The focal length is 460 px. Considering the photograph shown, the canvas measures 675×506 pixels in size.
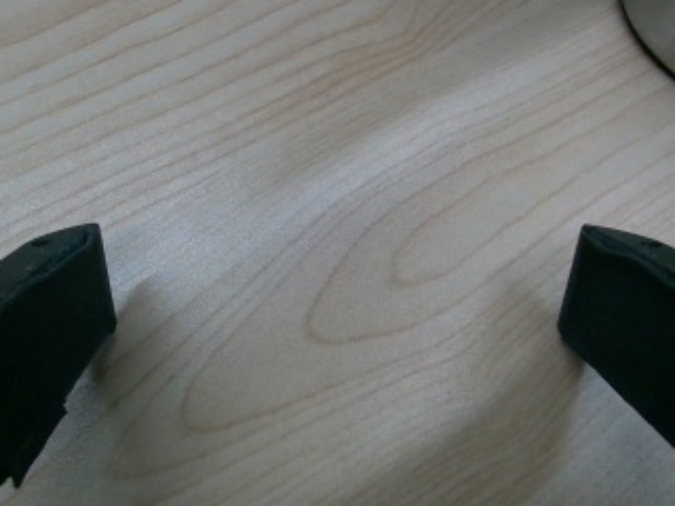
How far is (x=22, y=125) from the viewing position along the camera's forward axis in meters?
0.110

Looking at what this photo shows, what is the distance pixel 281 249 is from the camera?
10.3 centimetres

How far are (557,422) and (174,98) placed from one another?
4.57 inches

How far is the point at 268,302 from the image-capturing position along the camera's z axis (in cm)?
9.8

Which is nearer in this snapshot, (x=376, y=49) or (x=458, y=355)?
(x=458, y=355)

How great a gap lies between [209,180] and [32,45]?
0.224 feet

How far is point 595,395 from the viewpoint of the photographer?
3.78 inches

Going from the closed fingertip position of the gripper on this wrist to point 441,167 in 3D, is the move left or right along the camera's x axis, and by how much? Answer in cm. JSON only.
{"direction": "right", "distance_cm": 2.4}

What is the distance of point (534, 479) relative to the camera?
0.089 m

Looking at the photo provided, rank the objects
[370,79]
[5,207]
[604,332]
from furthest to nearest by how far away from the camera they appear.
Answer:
[370,79] > [5,207] > [604,332]

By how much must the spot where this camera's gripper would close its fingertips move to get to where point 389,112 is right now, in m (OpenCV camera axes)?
(0.012, -0.038, 0.007)

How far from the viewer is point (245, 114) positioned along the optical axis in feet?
0.380

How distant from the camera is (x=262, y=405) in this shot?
0.090m

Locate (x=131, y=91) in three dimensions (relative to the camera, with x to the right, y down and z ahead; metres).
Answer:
(-0.054, -0.043, 0.116)

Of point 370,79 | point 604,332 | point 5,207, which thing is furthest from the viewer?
point 370,79

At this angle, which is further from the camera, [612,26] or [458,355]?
[612,26]

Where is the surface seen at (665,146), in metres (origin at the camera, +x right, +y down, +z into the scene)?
(0.083, -0.027, 0.121)

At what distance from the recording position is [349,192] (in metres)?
0.109

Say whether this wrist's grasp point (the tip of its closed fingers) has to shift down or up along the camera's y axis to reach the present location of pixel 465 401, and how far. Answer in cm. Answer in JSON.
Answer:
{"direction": "down", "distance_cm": 2.8}

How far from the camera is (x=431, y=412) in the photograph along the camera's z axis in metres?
0.092

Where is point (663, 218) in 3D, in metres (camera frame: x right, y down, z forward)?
(0.076, -0.008, 0.113)

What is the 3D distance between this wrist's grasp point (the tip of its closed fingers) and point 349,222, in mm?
11

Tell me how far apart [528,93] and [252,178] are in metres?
0.077

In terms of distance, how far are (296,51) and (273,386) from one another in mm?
89

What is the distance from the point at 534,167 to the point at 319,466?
8.6 cm

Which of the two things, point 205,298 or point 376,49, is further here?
point 376,49

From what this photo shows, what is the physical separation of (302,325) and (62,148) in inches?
2.93
